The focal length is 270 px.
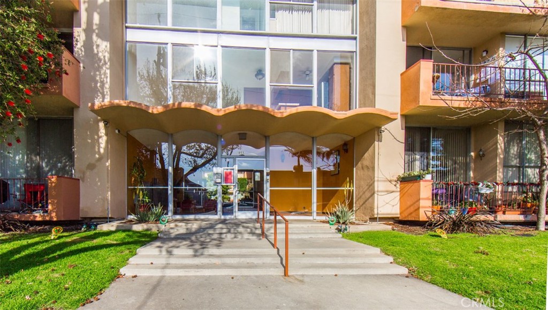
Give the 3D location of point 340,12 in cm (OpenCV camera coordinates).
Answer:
(242, -520, 989)

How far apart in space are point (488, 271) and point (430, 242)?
5.60 feet

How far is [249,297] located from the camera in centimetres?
391

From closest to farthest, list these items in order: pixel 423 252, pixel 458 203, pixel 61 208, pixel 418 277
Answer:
pixel 418 277
pixel 423 252
pixel 61 208
pixel 458 203

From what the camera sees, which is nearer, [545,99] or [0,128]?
[0,128]

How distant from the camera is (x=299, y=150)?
9914mm

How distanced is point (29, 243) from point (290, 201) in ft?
23.1

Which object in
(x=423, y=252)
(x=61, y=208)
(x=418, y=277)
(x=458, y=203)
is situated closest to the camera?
(x=418, y=277)

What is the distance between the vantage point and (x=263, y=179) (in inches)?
376

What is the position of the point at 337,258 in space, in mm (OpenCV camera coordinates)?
(1265, 2071, 5426)

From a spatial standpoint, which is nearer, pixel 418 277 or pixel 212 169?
pixel 418 277

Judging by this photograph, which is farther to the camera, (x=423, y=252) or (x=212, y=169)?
(x=212, y=169)

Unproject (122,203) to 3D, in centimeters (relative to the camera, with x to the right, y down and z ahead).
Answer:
(-494, 157, 885)

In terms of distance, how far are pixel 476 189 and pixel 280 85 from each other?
23.5 feet

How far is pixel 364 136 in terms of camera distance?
928cm

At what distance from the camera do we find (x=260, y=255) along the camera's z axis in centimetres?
551

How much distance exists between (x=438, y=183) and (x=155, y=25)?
1069 cm

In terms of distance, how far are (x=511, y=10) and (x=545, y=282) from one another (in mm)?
8319

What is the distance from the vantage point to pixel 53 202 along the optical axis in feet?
24.1

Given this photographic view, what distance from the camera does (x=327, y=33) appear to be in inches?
381

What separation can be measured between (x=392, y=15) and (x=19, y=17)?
32.5 ft

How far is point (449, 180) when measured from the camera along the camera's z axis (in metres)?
9.88

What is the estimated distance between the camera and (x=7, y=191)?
8148 millimetres
